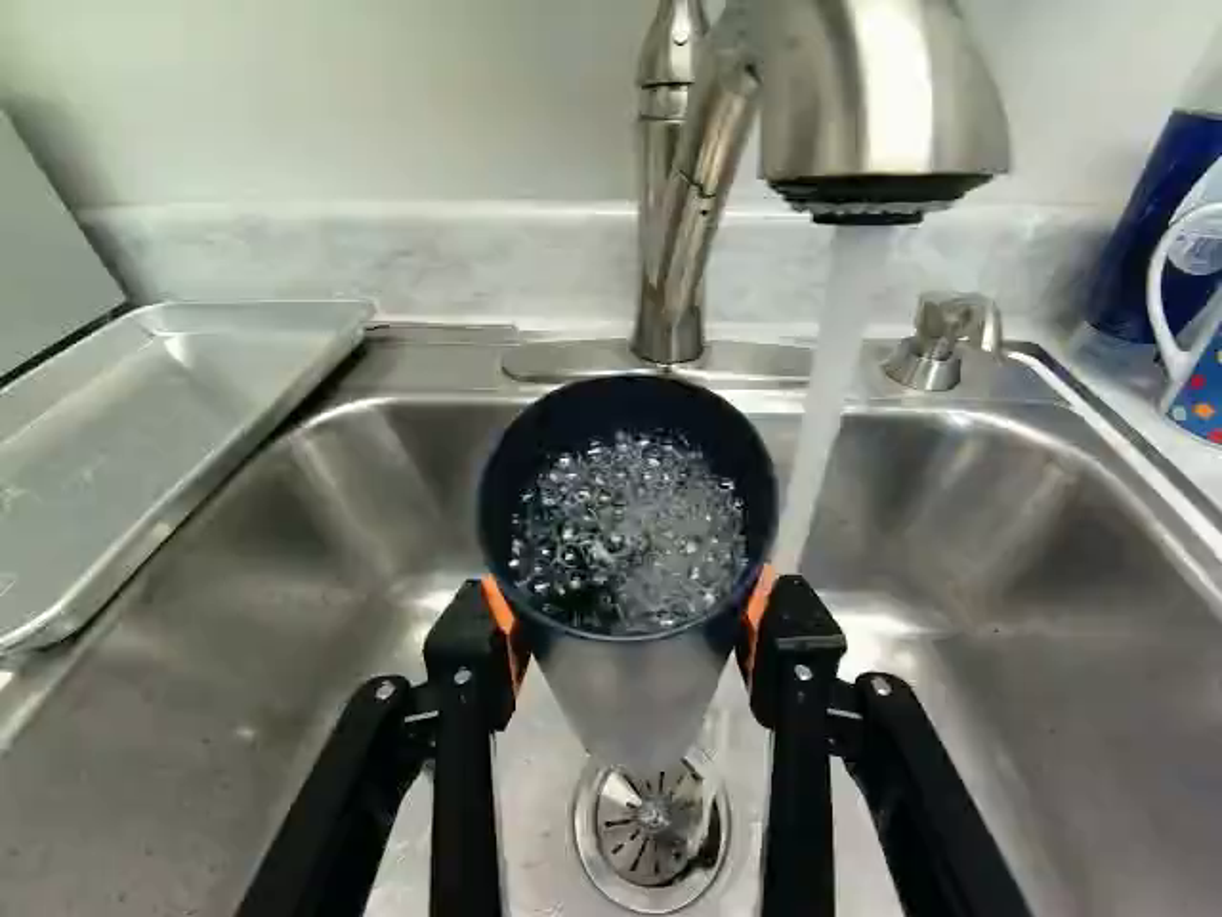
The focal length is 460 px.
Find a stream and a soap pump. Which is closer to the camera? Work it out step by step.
Stream: pixel (835, 363), depth ≈ 12.4 cm
Soap pump: pixel (938, 339), depth ≈ 31.5 cm
Depths: 12.4 < 31.5
Answer: stream
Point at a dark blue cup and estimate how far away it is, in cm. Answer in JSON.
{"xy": [501, 478], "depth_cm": 12.2}
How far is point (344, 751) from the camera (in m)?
0.10
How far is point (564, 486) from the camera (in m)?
0.14
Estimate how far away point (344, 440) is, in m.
0.33
